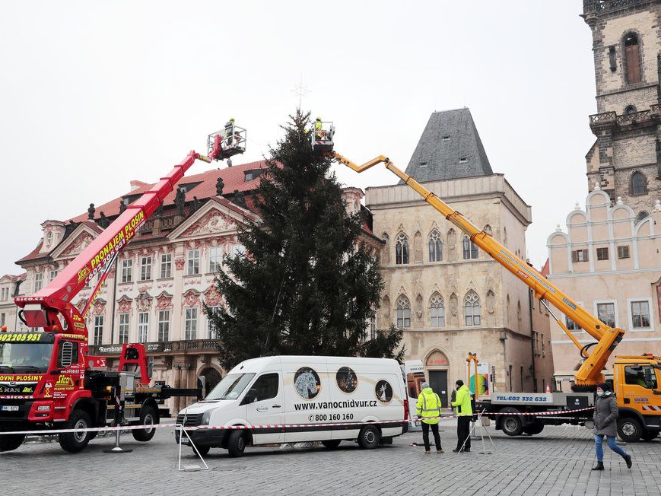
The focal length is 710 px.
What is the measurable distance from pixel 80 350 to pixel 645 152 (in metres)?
44.2

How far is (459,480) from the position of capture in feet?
37.8

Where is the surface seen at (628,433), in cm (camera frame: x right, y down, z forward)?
(860, 534, 2067)

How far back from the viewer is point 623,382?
21332mm

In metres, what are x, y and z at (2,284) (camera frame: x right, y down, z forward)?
(-26.30, 2.96, 56.75)

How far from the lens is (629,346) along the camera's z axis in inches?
1455

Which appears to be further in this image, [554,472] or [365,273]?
[365,273]

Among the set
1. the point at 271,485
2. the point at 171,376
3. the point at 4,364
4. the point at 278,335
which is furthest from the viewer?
the point at 171,376

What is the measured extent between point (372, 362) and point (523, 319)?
29.1 m

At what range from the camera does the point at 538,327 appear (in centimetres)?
4953

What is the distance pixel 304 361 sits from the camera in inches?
689

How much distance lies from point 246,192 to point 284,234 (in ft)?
67.8

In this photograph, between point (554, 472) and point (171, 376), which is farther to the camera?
point (171, 376)

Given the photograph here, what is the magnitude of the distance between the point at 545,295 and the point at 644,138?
31.9 m

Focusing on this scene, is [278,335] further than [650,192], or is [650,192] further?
[650,192]

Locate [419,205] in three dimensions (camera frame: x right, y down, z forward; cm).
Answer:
(555, -268, 4449)

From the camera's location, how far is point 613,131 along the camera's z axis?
51.6 m

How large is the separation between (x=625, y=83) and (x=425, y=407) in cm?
4532

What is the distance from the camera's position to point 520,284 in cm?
4584

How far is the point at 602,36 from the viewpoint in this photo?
5553 cm

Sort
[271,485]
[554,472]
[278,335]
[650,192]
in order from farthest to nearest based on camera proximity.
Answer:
[650,192]
[278,335]
[554,472]
[271,485]

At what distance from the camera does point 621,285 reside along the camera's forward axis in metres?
37.6

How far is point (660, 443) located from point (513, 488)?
446 inches
